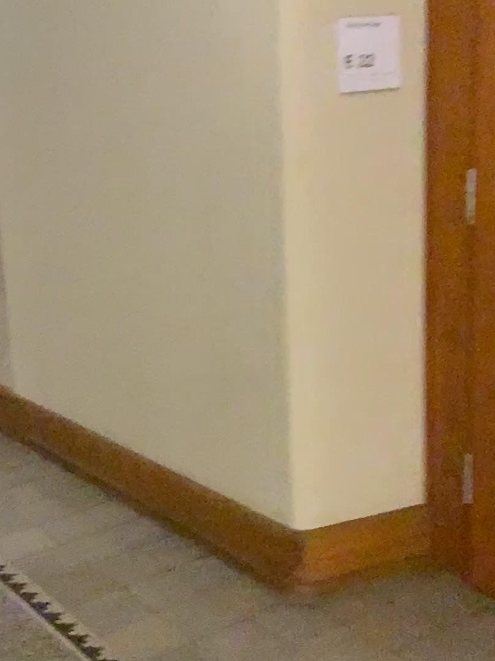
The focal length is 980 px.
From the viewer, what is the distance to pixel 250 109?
290 cm

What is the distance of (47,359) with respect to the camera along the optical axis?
430cm

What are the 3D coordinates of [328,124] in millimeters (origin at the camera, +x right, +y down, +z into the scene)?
(229, -585, 2781)

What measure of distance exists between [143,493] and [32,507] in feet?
1.45

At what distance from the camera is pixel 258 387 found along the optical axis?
10.2 feet

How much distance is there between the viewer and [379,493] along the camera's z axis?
3.12 meters

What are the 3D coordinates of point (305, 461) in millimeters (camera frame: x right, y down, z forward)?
(172, 391, 2984)

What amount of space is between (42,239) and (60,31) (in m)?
0.89

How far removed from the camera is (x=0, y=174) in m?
4.35

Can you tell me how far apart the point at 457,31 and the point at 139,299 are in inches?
57.6

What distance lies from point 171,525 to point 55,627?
75 centimetres

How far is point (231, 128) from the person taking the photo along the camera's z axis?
299 centimetres

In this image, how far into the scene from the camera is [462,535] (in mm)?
3172

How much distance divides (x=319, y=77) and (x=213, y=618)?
1612 mm

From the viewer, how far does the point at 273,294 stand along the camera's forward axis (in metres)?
2.96

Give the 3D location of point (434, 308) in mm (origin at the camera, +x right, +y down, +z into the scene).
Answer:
(571, -68, 3059)

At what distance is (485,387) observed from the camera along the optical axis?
3003mm
